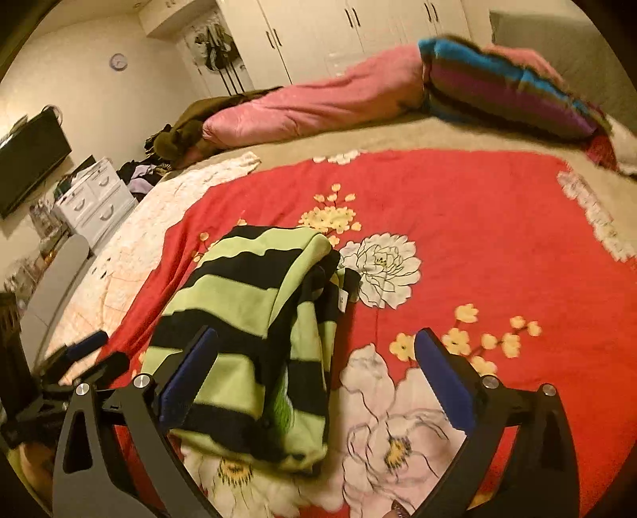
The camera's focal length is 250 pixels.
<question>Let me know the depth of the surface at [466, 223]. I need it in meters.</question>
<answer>0.270 meters</answer>
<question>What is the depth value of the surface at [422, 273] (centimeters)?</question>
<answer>24.6 centimeters</answer>
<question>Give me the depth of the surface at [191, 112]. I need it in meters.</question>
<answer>0.853 meters</answer>
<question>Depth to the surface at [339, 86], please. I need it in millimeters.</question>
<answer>640 millimeters</answer>
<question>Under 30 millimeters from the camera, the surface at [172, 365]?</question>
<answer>no</answer>
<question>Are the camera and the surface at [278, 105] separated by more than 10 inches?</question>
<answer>yes</answer>
